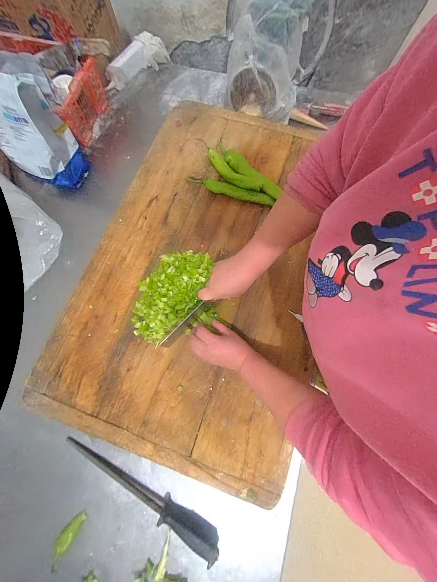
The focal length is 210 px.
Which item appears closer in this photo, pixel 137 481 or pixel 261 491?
pixel 261 491

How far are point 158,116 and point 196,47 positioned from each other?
472 millimetres

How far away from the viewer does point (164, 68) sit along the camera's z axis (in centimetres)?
75.9

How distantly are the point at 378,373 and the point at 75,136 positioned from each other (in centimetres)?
93.4

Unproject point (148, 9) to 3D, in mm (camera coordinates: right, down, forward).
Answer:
(-277, -1121, 828)

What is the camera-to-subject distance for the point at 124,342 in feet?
1.533

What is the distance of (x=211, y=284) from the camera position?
40.7cm

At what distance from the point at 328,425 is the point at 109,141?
3.158 ft

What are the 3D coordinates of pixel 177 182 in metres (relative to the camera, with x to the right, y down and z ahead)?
(-0.114, -0.297, 0.571)

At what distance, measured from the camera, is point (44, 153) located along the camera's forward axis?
54.7 centimetres

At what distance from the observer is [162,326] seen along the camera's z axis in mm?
458

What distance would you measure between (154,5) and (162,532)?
5.444 ft

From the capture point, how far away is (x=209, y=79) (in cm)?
75.1

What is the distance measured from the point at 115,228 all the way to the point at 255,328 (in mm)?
429

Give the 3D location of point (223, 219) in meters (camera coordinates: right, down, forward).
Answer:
(0.013, -0.184, 0.538)

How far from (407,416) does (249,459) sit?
36.3 centimetres

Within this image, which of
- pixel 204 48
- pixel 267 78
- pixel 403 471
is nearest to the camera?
pixel 403 471

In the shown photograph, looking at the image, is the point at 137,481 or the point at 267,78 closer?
the point at 137,481

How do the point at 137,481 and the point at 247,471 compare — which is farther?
the point at 137,481

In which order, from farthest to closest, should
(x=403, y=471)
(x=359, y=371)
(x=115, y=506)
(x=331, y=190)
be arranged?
(x=115, y=506) > (x=331, y=190) > (x=359, y=371) > (x=403, y=471)

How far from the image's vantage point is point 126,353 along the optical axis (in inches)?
18.13

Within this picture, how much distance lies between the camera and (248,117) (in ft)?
2.007

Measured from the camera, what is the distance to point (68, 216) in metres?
0.644
